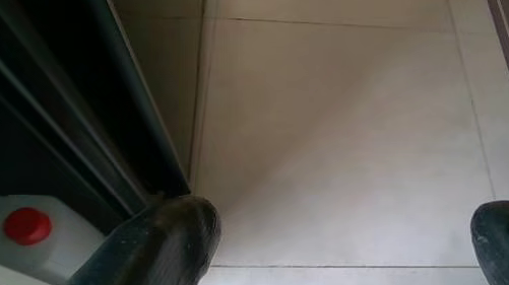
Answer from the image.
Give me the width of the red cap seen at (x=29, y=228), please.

approx. 4.8 centimeters

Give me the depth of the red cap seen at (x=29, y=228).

approx. 44.0 centimeters

